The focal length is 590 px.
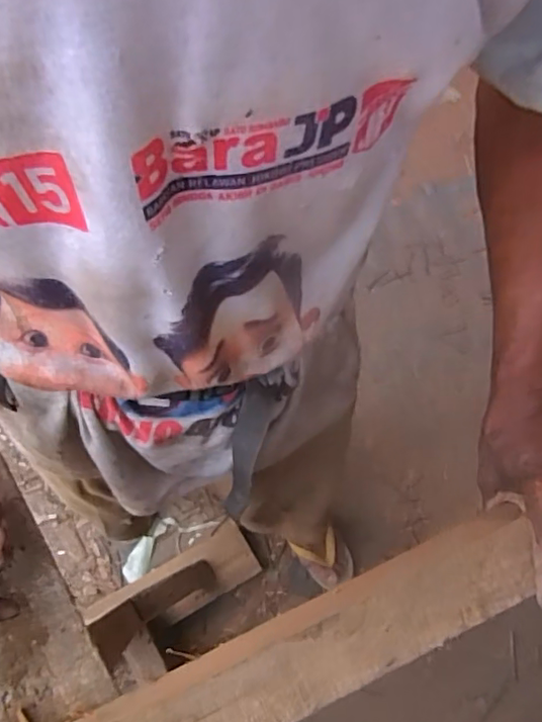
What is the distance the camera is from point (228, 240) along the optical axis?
0.270m

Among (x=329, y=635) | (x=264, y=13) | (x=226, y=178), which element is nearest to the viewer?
(x=264, y=13)

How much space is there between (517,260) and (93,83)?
337mm

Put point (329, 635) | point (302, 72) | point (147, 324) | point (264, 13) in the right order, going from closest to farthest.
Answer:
point (264, 13)
point (302, 72)
point (147, 324)
point (329, 635)

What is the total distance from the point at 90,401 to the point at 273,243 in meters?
0.179

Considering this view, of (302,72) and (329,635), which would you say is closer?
(302,72)

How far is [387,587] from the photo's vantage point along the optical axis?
400 millimetres

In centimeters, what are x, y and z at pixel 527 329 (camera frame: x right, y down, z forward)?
(18.1, -1.9, 44.6)

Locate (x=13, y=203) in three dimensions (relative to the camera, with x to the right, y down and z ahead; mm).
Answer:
(-102, -60, 231)

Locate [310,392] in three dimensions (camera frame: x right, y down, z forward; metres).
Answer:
(0.031, 0.030, 0.499)

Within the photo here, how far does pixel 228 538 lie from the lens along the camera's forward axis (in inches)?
47.15

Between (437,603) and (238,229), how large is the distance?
29.3 centimetres

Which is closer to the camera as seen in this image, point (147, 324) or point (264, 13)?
point (264, 13)

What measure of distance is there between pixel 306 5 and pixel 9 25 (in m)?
0.086

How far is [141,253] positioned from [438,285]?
53.35 inches

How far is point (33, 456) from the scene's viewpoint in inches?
19.66

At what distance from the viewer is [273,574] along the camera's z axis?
117.0cm

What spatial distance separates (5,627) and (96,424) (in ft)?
0.521

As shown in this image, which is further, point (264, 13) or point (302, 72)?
point (302, 72)

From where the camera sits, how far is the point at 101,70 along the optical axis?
182 millimetres

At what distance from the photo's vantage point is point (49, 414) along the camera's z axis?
426mm

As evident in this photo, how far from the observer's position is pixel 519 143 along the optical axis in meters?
0.411

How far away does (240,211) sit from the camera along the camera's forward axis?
0.255 m
